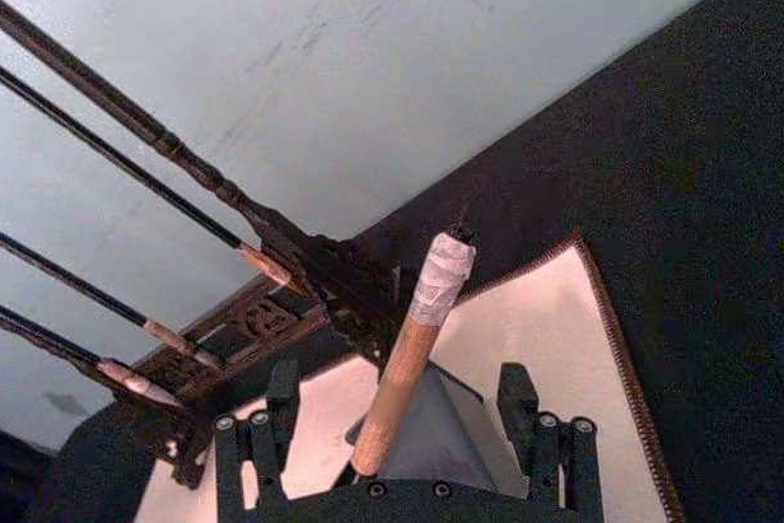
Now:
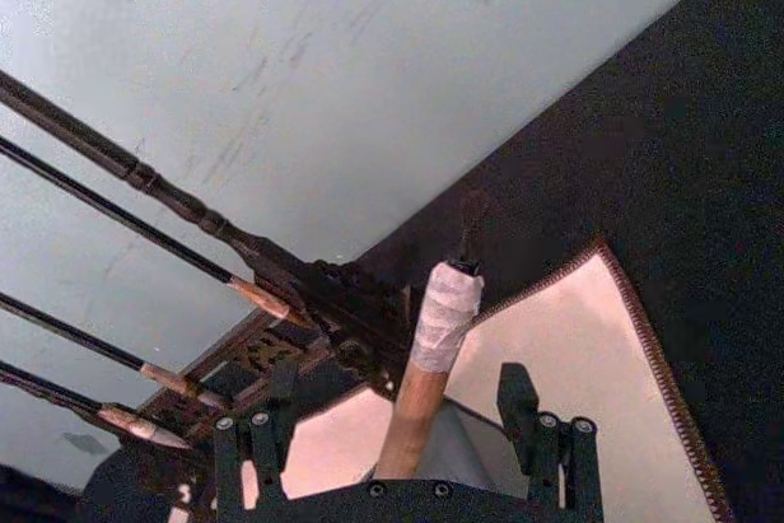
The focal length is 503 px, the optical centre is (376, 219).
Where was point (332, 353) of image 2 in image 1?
[328, 319]
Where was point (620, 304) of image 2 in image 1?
[590, 296]
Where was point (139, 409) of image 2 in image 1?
[135, 365]
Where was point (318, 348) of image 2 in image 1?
[314, 315]
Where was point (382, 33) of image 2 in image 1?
[393, 29]
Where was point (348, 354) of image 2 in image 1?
[342, 321]
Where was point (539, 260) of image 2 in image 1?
[521, 249]
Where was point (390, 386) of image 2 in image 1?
[377, 353]
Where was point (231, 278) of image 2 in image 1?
[240, 244]
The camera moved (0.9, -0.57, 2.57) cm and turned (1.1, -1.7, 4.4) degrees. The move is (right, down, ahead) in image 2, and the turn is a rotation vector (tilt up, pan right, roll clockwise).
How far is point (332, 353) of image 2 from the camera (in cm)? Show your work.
Match in image 1: (328, 319)
Lens distortion: small
Corrected for the turn = (328, 319) rotated by (-1.1, 1.7, -4.4) degrees = (351, 332)
Disparity in y = 332 − 353 = -21 px
Pixels from centre = 332 − 219 = 113 px
Depth = (focal length × move down − pixels from centre × move ahead) ÷ disparity = (503 × (-0.57) − 113 × 2.57) ÷ (-21) = (-286.71 − 290.41) ÷ (-21) = -577.12 ÷ (-21) = 27.5 cm
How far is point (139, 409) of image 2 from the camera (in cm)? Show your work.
Match in image 1: (135, 365)
Lens distortion: small
Corrected for the turn = (135, 365) rotated by (-1.1, 1.7, -4.4) degrees = (164, 391)
Disparity in x = 164 − 139 = 25 px
Pixels from centre = 164 − 376 = -212 px
Depth = (focal length × move right − pixels from centre × move ahead) ÷ disparity = (503 × 0.9 − (-212) × 2.57) ÷ 25 = (452.7 − (-544.84)) ÷ 25 = 997.54 ÷ 25 = 39.9 cm
